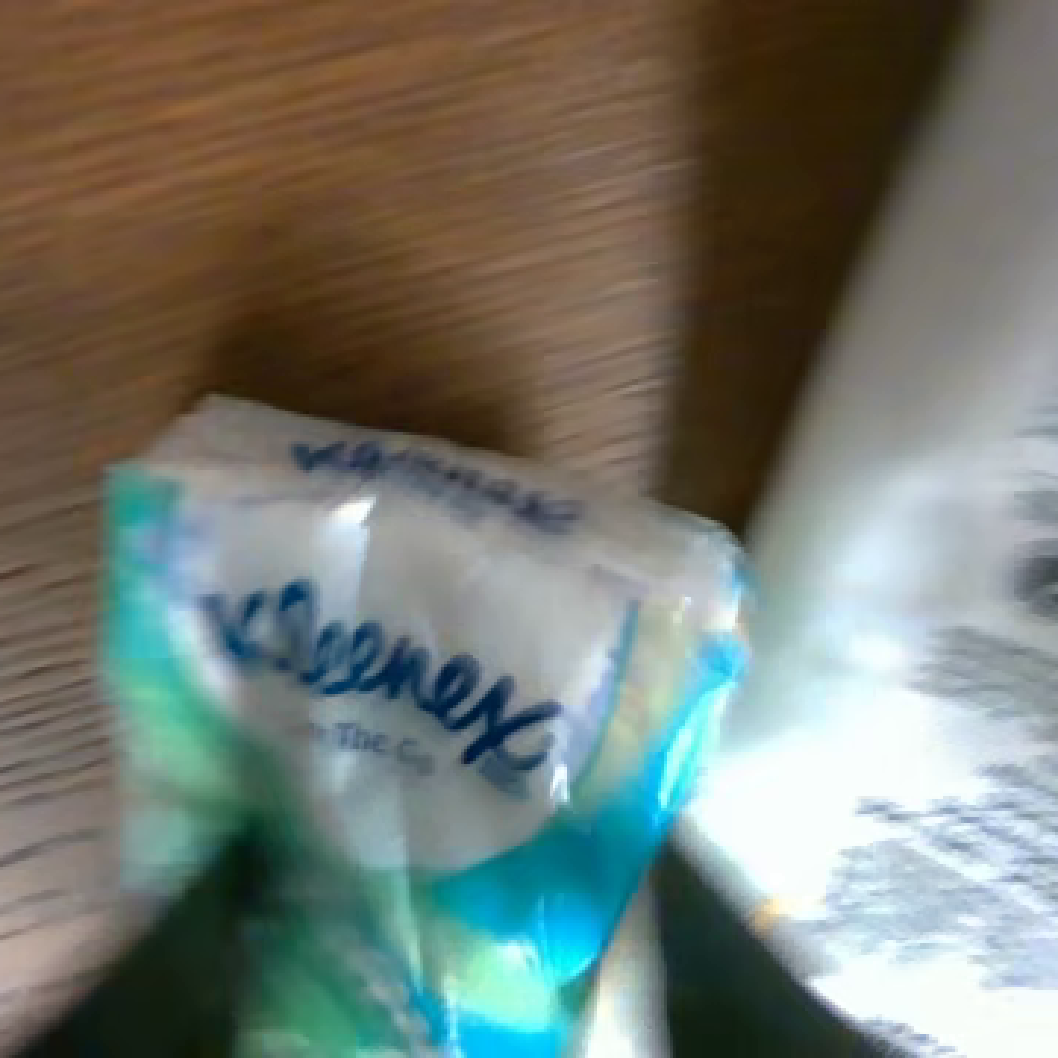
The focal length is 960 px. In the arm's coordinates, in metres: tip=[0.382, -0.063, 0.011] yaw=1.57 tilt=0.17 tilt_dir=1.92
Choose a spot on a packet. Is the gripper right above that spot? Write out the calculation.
Packet: pixel (427, 633)
Spot straight below the gripper: (443, 869)
Offset right in the image ≈ -0.003 m
Offset up in the image ≈ 0.033 m
Image right, in the arm's axes = (cos(yaw), sin(yaw)) = (cos(1.57), sin(1.57)) = (0.001, 1.000)
Image up, in the arm's axes = (-sin(yaw), cos(yaw)) = (-1.000, 0.001)
Move = offset right × image right + offset up × image up = -0.003 × (0.001, 1.000) + 0.033 × (-1.000, 0.001) = (-0.033, -0.003) m
New position = tip + move = (0.382, -0.063) + (-0.033, -0.003) = (0.349, -0.066) m
Distance to move = √((-0.033)² + (-0.003)²) = 0.033 m
Lined up (within 0.02 m)? 0.033 ≥ 0.02, so no
